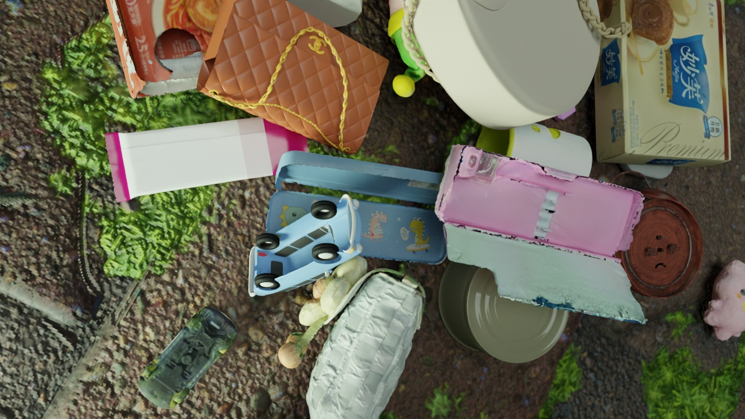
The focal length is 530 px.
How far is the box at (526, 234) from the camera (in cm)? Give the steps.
Edges: (452, 148), (644, 320)
True size: about 26.7 cm
Size in pixels = sqrt((644 - 452)^2 + (320 - 148)^2) = 258 px
Distance = focal length * true size / size in pixels = 530 * 26.7 / 258 = 54.8 cm
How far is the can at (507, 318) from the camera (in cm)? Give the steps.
Edges: (440, 280), (557, 341)
True size: about 14.9 cm
Size in pixels = sqrt((557 - 440)^2 + (341 - 280)^2) = 132 px
Distance = focal length * true size / size in pixels = 530 * 14.9 / 132 = 59.8 cm
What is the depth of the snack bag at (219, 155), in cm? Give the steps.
Edges: (111, 173), (306, 139)
True size: about 20.4 cm
Size in pixels = sqrt((306 - 111)^2 + (173 - 139)^2) = 198 px
Distance = focal length * true size / size in pixels = 530 * 20.4 / 198 = 54.6 cm
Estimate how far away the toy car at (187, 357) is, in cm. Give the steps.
Edges: (224, 313), (148, 400)
True size: about 11.4 cm
Size in pixels = sqrt((224 - 148)^2 + (400 - 313)^2) = 116 px
Distance = focal length * true size / size in pixels = 530 * 11.4 / 116 = 52.1 cm
